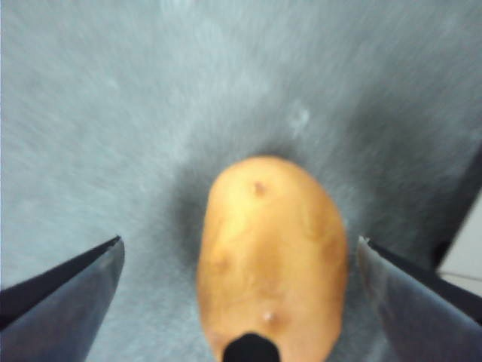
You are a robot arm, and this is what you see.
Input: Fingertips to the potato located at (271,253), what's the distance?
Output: 0.013m
